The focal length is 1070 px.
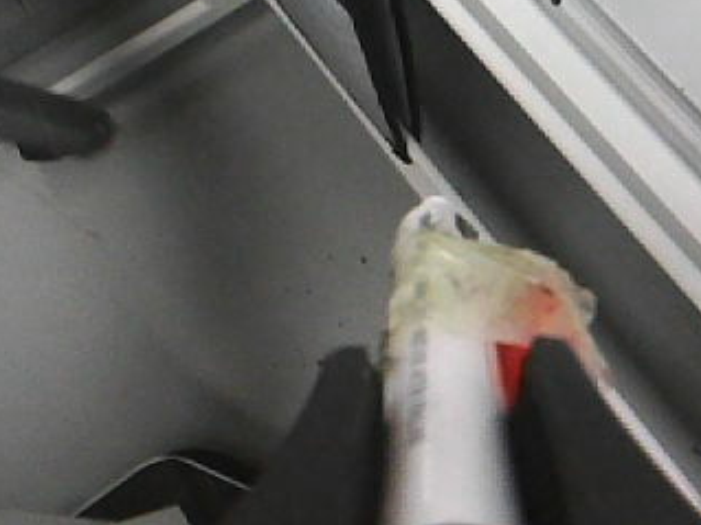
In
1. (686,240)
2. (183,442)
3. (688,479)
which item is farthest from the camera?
(183,442)

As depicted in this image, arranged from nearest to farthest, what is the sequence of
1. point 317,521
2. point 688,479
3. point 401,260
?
point 317,521 → point 401,260 → point 688,479

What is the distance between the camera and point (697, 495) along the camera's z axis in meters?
0.611

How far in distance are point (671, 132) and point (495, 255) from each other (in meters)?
0.164

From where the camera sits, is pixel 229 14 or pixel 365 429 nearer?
pixel 365 429

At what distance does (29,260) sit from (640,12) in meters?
1.104

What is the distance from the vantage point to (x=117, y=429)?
1.186 m

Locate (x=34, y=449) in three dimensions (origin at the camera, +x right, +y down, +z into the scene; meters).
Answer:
(-0.326, 0.190, 1.198)

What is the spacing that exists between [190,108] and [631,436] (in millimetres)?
1246

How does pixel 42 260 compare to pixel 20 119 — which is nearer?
pixel 20 119

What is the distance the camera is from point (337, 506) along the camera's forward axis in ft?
0.277

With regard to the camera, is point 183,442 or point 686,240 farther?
point 183,442

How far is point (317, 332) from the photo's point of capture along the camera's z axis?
1186 mm

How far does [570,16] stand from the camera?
29.2 centimetres

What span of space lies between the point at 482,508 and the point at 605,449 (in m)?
0.011

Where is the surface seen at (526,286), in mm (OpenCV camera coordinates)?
(21, 3, 129)

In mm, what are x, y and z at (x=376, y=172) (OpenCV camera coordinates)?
(30, -103, 1235)

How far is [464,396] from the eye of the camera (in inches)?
4.10

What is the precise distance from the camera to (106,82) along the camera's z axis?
4.282 ft

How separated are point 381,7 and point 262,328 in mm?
689

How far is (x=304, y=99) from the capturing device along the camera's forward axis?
1.280m

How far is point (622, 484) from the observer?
0.278 ft

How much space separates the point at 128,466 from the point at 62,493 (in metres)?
0.070
